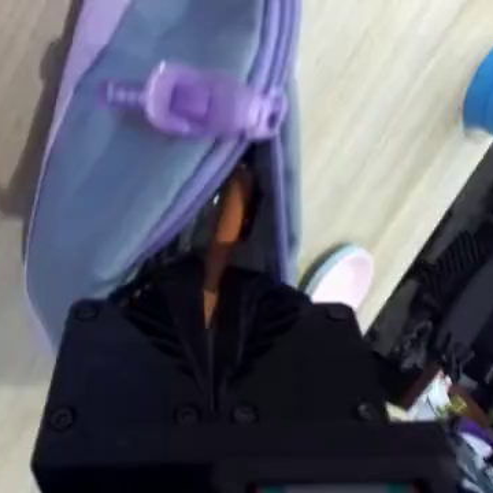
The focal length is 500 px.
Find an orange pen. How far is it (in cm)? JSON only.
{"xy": [229, 230], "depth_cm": 19.0}
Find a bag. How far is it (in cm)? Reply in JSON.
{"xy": [163, 178], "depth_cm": 15.9}
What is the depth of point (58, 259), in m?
0.187
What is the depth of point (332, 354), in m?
0.137
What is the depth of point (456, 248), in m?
2.999
